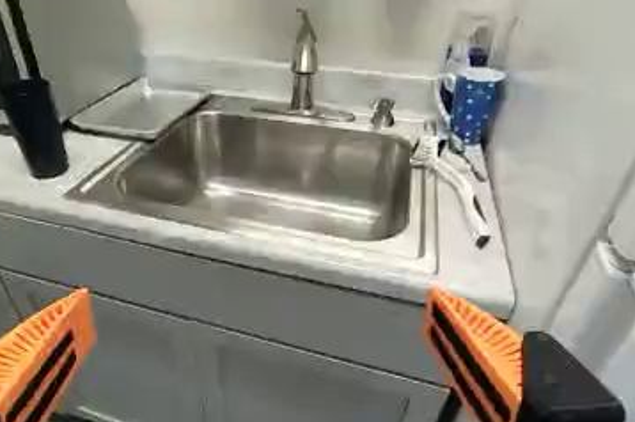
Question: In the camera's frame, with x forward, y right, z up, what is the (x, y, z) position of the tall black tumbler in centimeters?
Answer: (77.1, -39.2, 13.0)

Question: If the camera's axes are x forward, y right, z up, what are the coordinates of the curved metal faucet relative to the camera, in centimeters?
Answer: (97.6, 11.4, 31.9)

